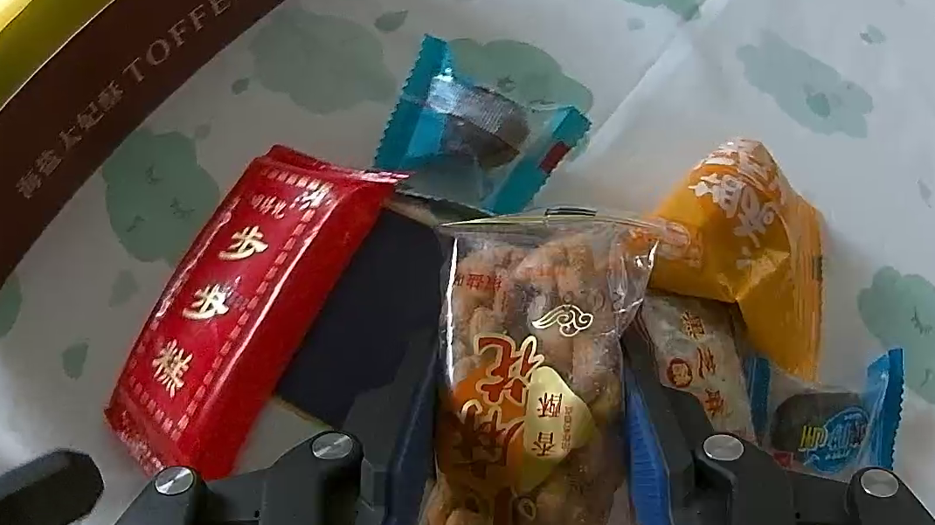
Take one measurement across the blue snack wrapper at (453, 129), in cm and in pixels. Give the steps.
Real size: about 5.1 cm
Edge pixels: (397, 101), (546, 177)
Apparent size = sqrt((546 - 397)^2 + (177 - 101)^2) = 167 px
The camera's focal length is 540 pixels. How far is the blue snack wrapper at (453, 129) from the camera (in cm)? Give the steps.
Distance from the camera = focal length * real size / apparent size = 540 * 5.1 / 167 = 16.5 cm
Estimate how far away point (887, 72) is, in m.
0.214
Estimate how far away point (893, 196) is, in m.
0.180
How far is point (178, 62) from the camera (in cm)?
17.4
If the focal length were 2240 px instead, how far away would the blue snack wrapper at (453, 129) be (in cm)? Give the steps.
Distance from the camera = focal length * real size / apparent size = 2240 * 5.1 / 167 = 68.4 cm
